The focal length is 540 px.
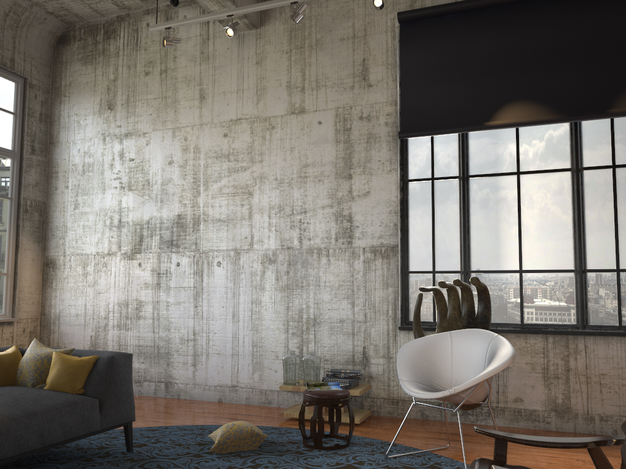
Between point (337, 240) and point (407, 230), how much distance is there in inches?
31.5

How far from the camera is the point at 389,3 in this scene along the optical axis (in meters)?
6.26

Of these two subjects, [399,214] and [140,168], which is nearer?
[399,214]

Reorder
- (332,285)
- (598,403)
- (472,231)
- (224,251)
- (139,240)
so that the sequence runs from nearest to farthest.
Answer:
(598,403), (472,231), (332,285), (224,251), (139,240)

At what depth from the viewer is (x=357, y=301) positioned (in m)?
6.11

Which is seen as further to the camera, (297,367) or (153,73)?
(153,73)

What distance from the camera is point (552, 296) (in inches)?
216

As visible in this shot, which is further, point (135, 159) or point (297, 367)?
point (135, 159)

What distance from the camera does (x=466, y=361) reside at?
4516 millimetres

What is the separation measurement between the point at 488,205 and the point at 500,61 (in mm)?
1531

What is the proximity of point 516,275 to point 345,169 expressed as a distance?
87.3 inches

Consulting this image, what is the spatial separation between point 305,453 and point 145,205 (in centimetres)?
421

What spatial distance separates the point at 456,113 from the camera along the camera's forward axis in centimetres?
586

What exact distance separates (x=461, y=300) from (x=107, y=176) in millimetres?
5011

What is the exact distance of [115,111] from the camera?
298 inches

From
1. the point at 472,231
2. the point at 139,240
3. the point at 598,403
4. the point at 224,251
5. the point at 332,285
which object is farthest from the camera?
the point at 139,240

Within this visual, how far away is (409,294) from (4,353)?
12.9 feet

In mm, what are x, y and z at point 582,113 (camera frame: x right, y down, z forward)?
(2647, -1356, 5314)

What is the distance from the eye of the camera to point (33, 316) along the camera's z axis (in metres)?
7.65

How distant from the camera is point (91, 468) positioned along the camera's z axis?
4.05 meters

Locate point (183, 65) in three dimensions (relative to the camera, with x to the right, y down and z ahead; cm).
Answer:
(-173, -249, 722)

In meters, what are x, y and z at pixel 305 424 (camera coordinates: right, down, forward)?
(-0.07, 1.75, 5.48)

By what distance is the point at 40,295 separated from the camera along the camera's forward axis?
777 centimetres
